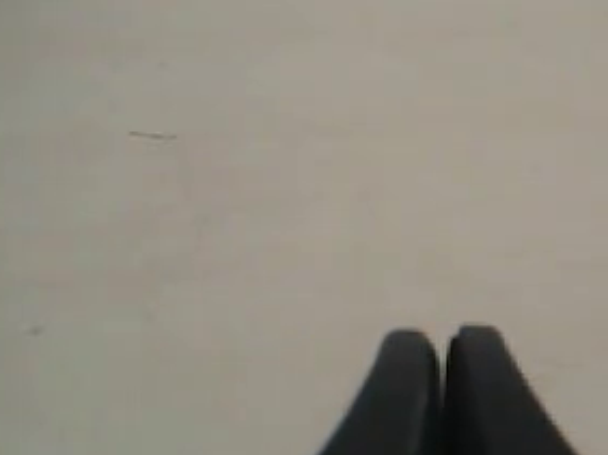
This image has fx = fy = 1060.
<question>Ranking point <158, 410> and point <451, 76> by distance from the camera, which comes out farther? Answer in a sentence.</question>
<answer>Point <451, 76> is further away.</answer>
<question>Ranking point <449, 95> and point <333, 313> by distance from the camera, which comes out farther? Answer in a sentence.</question>
<answer>Point <449, 95> is further away.</answer>
<question>Ranking point <596, 274> and point <464, 18> by distance from the camera, which comes out farther? Answer in a sentence.</question>
<answer>Point <464, 18> is further away.</answer>
<question>Depth of point <244, 42> from the viewer (cm)? A rough figure will do. Tell me briefly.</question>
<answer>About 55 centimeters.</answer>
